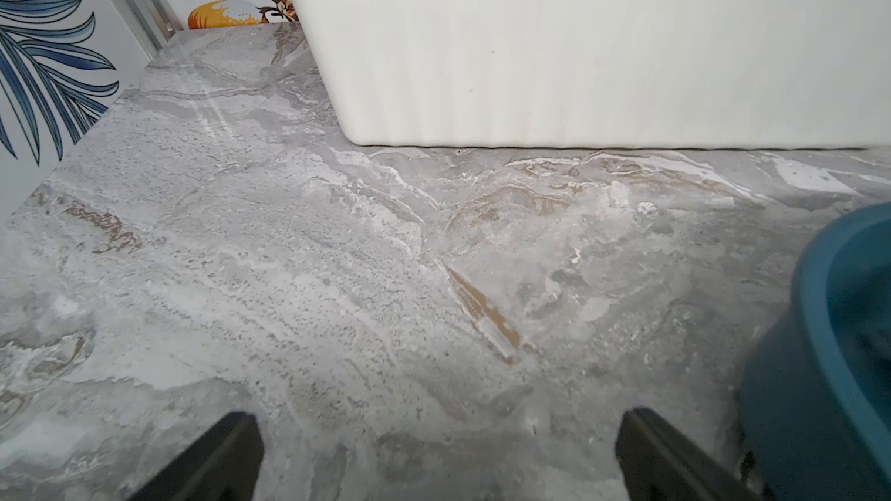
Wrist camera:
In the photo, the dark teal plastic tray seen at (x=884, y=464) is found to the right of the gripper.
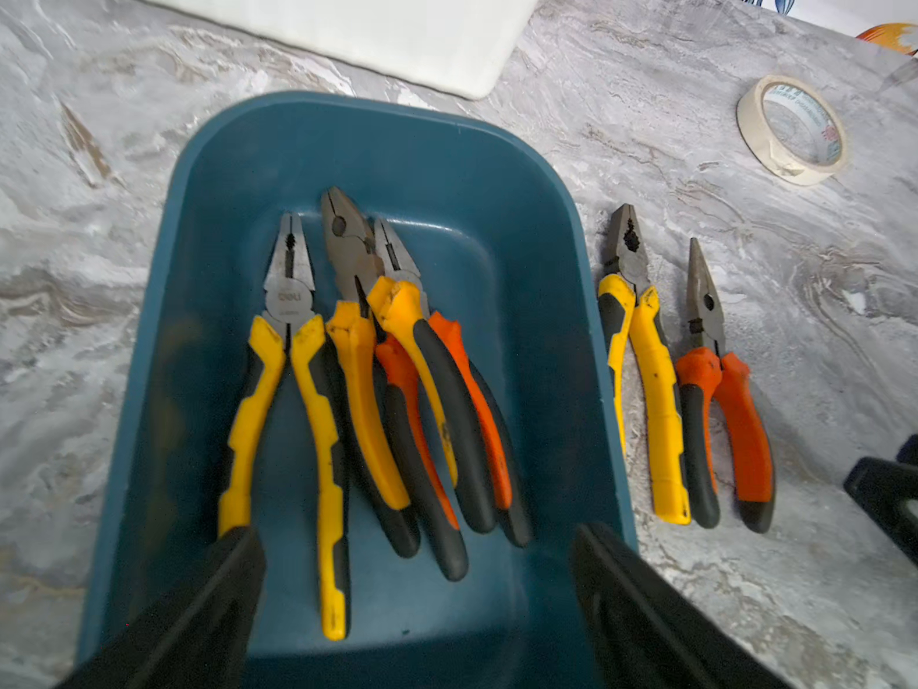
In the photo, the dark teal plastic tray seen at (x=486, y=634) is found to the right of the gripper.
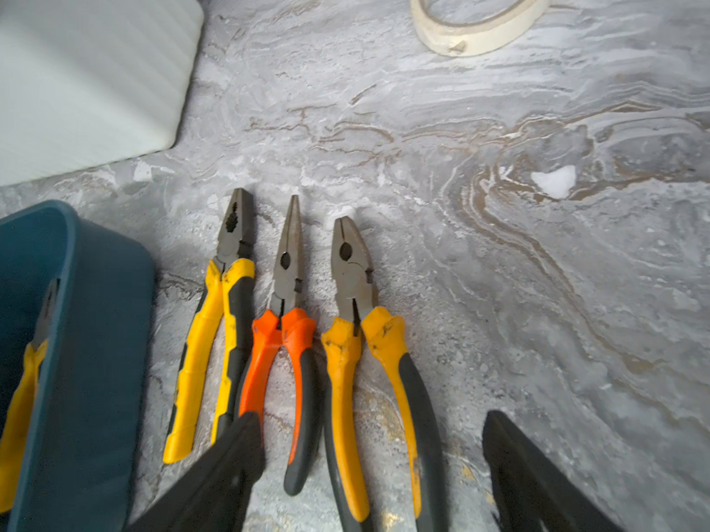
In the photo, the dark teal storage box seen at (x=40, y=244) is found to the left of the gripper.
